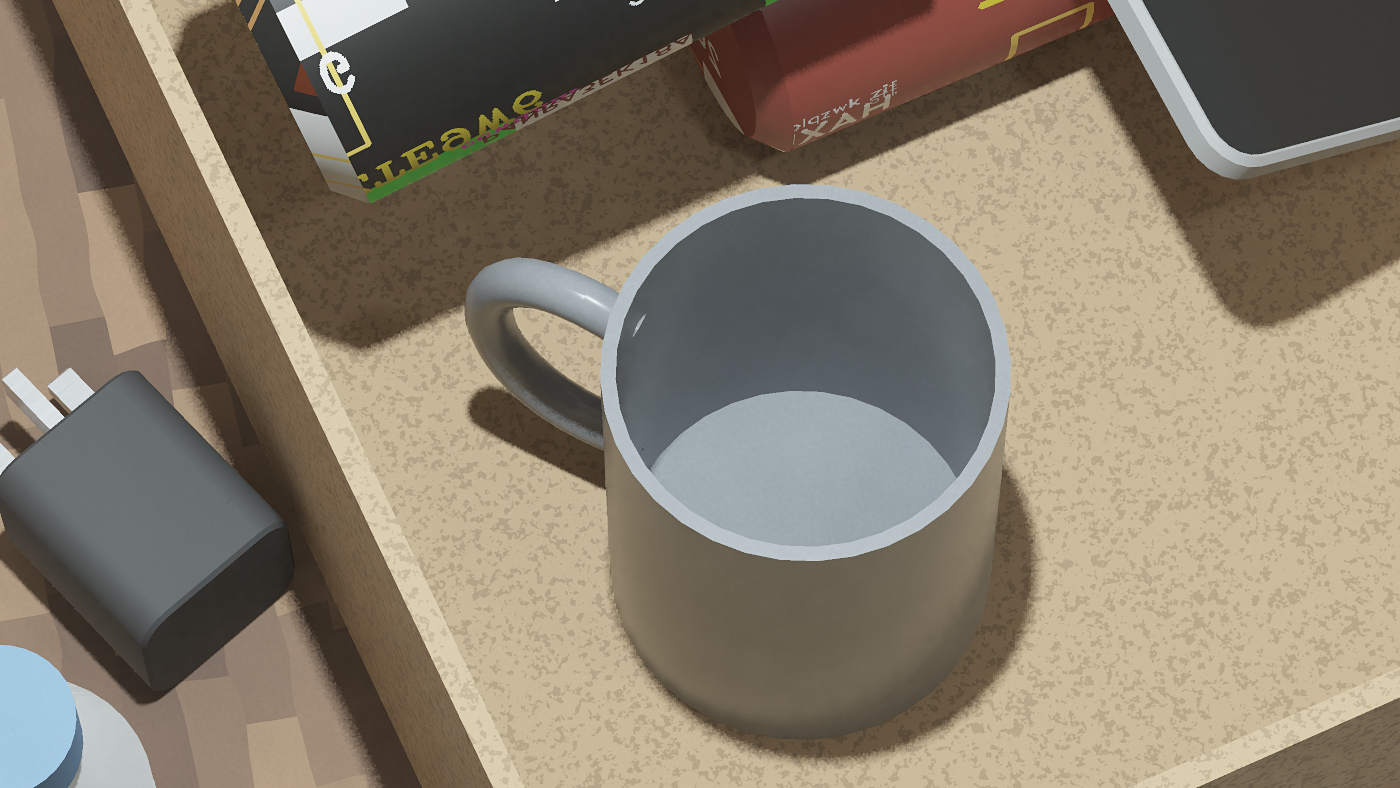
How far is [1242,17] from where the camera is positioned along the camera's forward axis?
123.0cm

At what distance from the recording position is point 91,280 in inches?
51.40

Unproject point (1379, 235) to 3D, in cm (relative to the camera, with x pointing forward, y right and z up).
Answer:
(130.5, 14.6, 3.4)

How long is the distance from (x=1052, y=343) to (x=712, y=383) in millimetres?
77

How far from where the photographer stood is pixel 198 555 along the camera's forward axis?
1.24 metres

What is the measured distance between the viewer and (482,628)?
4.167ft

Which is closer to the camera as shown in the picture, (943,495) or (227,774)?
(943,495)

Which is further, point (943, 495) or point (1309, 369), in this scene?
point (1309, 369)

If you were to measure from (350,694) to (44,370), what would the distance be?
10.0cm

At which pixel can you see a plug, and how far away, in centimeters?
(140, 523), 124.2 centimeters

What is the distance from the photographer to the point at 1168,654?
4.157 feet

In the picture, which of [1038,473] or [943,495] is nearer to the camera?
[943,495]

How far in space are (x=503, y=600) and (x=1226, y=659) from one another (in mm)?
151

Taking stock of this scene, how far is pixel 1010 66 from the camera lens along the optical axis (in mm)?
1321

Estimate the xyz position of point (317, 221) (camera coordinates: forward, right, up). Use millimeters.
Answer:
(1307, -82, 37)

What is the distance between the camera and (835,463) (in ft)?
4.20

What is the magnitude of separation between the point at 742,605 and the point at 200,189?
134 mm

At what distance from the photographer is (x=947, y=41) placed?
1.27 m
